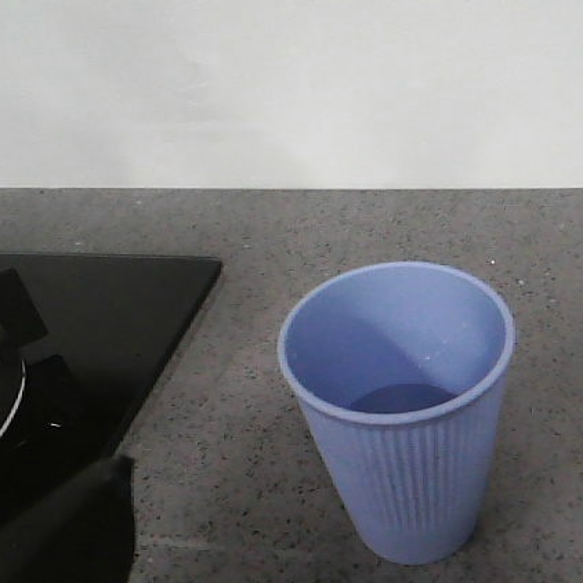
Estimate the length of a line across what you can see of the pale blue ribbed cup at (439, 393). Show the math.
Real size ≈ 7.1 cm
Opposite edges: (319, 449), (509, 362)
Apparent size = √((509 - 319)² + (449 - 362)²) = 209 px
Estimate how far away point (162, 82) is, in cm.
49.7
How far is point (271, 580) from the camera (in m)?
0.28
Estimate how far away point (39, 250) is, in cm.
50.2
